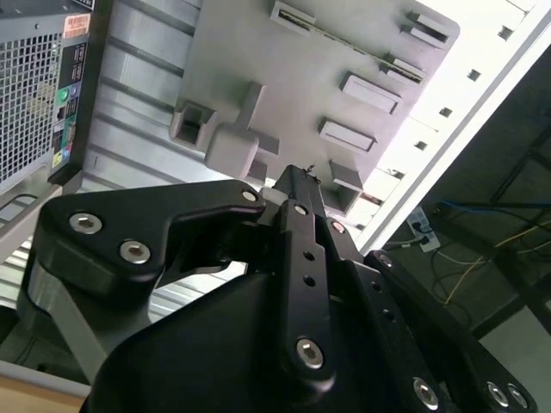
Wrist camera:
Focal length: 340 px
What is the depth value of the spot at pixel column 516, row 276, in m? 1.250 m, roughly.
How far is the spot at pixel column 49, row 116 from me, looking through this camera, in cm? Approximately 29.3 cm.
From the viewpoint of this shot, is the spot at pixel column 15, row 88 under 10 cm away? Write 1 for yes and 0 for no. 0
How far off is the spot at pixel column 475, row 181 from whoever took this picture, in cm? Close to 124.5 cm.
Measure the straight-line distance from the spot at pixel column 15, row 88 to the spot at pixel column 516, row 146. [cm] Around 138.9 cm.
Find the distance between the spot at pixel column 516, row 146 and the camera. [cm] That's 117.0 cm.
